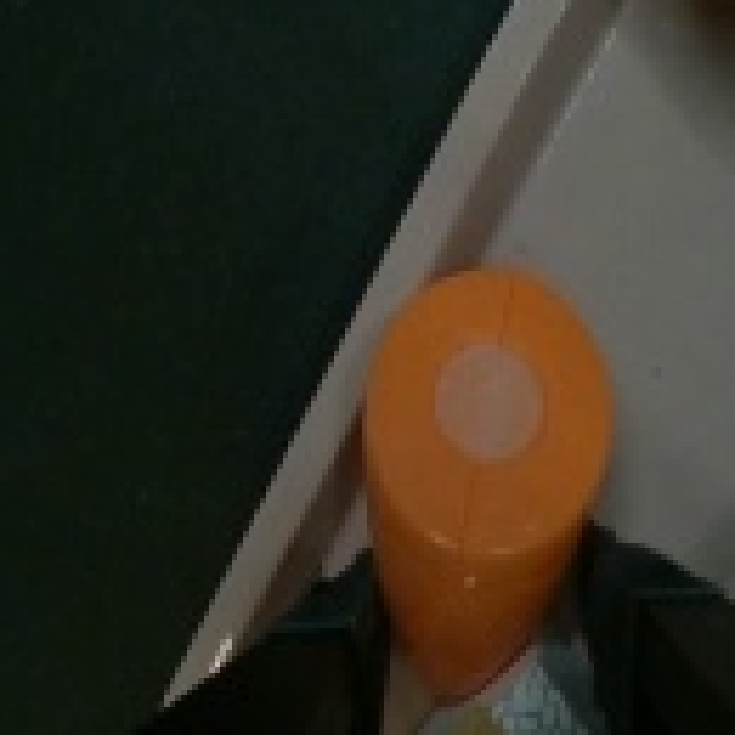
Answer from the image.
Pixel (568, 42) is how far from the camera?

Maybe 14.8 cm.

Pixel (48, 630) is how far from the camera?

Maybe 18.1 cm.

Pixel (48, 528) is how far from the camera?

Maybe 18.0 cm.

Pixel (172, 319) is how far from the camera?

Maybe 17.2 cm.

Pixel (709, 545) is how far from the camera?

Maybe 15.6 cm.

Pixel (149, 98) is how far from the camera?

Maybe 16.9 cm.

